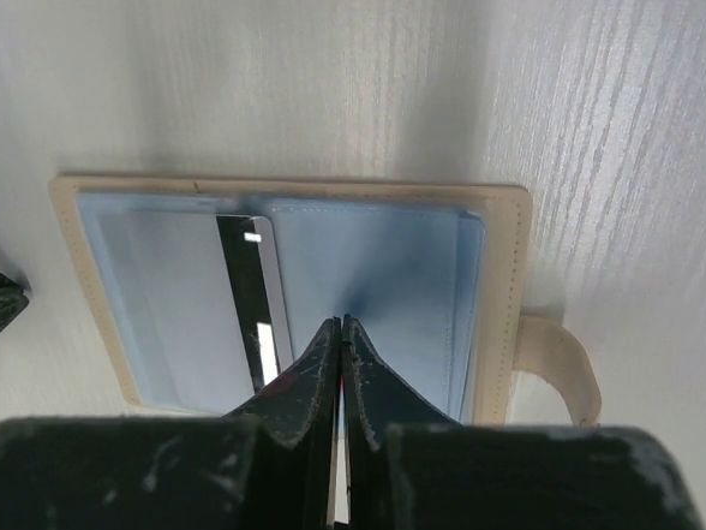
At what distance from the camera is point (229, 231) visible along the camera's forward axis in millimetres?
151

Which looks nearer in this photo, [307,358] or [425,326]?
[307,358]

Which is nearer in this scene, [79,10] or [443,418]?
[443,418]

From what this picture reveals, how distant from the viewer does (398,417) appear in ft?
0.246

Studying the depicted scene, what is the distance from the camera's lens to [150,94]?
0.141 m

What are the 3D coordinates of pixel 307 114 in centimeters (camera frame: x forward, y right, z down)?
(13.2, -1.3, -4.2)

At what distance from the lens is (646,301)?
0.133 metres

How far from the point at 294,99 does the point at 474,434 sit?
0.116m

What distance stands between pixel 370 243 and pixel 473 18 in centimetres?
6.5

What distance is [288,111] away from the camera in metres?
0.133

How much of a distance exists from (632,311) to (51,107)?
0.629 feet

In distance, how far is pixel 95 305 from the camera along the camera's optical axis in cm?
18.6

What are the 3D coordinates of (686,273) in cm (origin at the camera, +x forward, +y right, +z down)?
(12.6, 9.1, 0.2)

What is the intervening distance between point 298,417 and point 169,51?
0.112 metres

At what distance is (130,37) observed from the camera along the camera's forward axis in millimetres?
134

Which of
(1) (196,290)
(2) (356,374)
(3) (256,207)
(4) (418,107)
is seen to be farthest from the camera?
(1) (196,290)

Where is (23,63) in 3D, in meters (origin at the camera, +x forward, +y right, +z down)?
(0.147, -0.104, -0.064)

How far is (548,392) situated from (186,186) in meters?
0.136

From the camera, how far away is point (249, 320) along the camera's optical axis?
167 millimetres

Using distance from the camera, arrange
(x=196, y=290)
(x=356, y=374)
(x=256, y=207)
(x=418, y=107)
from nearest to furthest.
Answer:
1. (x=356, y=374)
2. (x=418, y=107)
3. (x=256, y=207)
4. (x=196, y=290)

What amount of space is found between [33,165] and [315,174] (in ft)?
0.345

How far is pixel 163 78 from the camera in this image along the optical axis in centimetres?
13.7

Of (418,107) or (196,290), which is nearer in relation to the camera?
(418,107)
